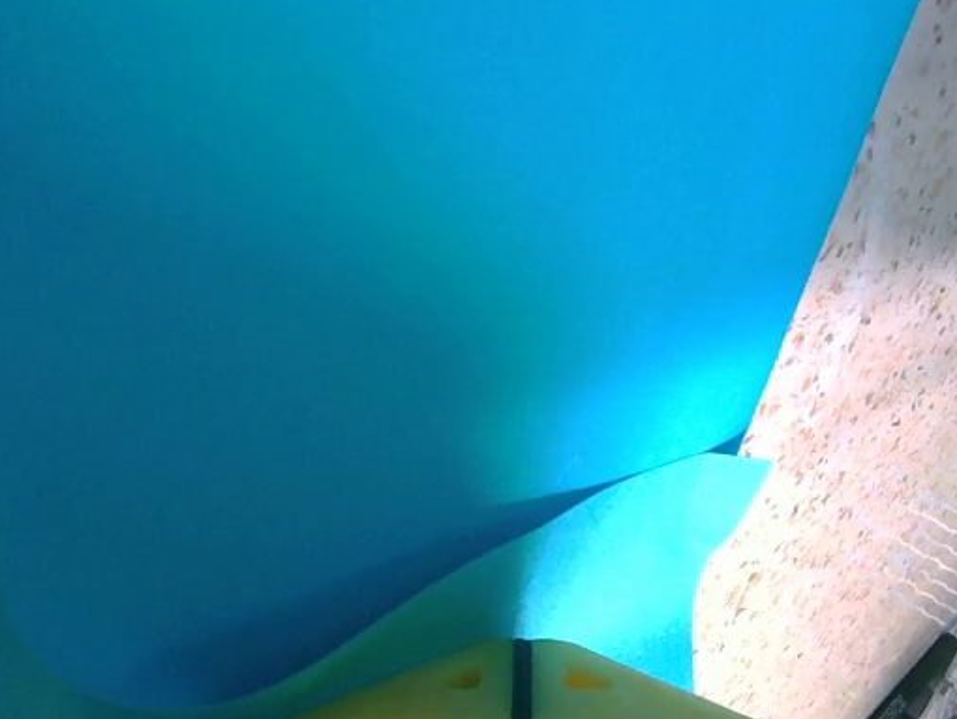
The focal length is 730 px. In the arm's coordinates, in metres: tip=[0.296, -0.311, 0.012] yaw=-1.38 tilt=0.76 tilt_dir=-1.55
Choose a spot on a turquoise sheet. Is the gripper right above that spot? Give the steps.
Turquoise sheet: pixel (338, 276)
Where the gripper would land: (509, 663)
Offset right in the image ≈ -0.016 m
Offset up in the image ≈ 0.059 m
Image right, in the arm's axes = (cos(yaw), sin(yaw)) = (cos(-1.38), sin(-1.38)) = (0.190, -0.982)
Image up, in the arm's axes = (-sin(yaw), cos(yaw)) = (0.982, 0.190)
Move = offset right × image right + offset up × image up = -0.016 × (0.190, -0.982) + 0.059 × (0.982, 0.190) = (0.055, 0.027) m
Goal = tip + move = (0.296, -0.311) + (0.055, 0.027) = (0.351, -0.284) m
Length of the move = √(0.055² + 0.027²) = 0.061 m
Lined up (within 0.02 m)? 0.061 ≥ 0.02, so no
